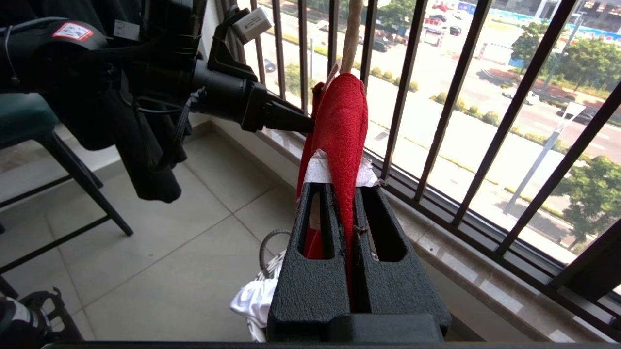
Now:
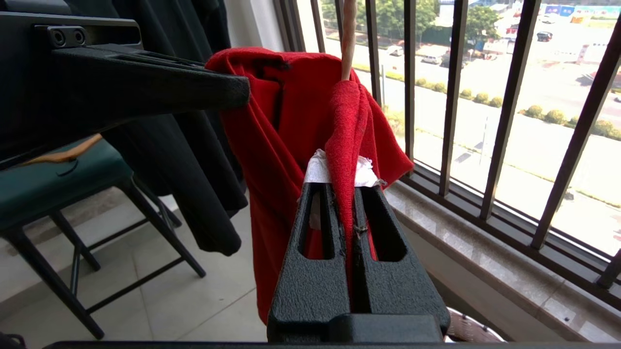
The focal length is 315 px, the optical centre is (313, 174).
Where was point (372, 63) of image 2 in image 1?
[301, 35]
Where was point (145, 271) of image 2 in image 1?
[63, 231]
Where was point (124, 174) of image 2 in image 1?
[44, 128]
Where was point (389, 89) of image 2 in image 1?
[316, 63]
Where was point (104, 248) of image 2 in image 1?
[11, 209]
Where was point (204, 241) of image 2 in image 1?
[144, 189]
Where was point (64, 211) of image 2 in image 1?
out of view
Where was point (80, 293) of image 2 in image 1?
out of view
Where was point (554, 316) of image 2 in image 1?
[424, 248]
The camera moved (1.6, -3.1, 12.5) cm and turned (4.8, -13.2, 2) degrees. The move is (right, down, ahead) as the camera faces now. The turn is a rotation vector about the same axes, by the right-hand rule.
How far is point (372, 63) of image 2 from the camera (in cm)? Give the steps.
In image 1: (301, 35)
Lens distortion: small
With the camera's turn undone = (301, 35) rotated by (-4.8, 13.2, -2) degrees = (369, 63)
Shift in x = 369 - 372 = -3 px, too small to triangulate
Depth ~ 93.7 cm
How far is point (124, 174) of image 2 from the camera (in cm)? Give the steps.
In image 1: (44, 128)
Lens distortion: small
With the camera's turn undone = (44, 128) rotated by (-4.8, 13.2, -2) degrees = (151, 166)
Shift in x = 151 - 124 = 27 px
Pixels from centre = 151 - 313 = -162 px
Depth = (focal length * move right - pixels from centre * move ahead) / shift = (315 * 1.6 - (-162) * 12.5) / 27 = (504 - (-2025)) / 27 = 2529 / 27 = 93.7 cm
